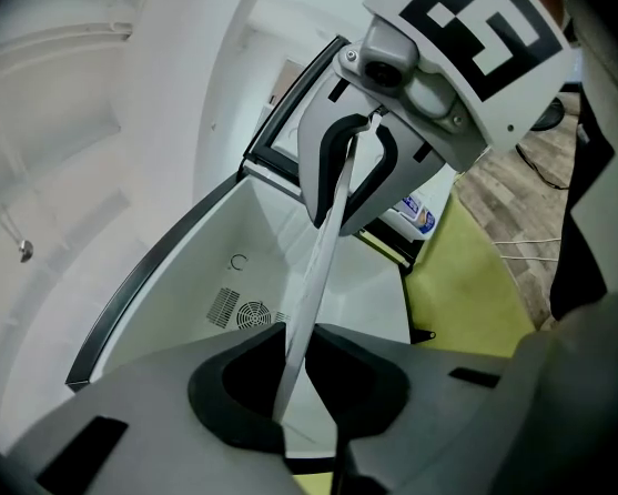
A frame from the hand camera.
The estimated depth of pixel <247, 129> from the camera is 259 centimeters.
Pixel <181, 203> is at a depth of 192 centimeters.
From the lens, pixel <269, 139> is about 27 centimeters away.
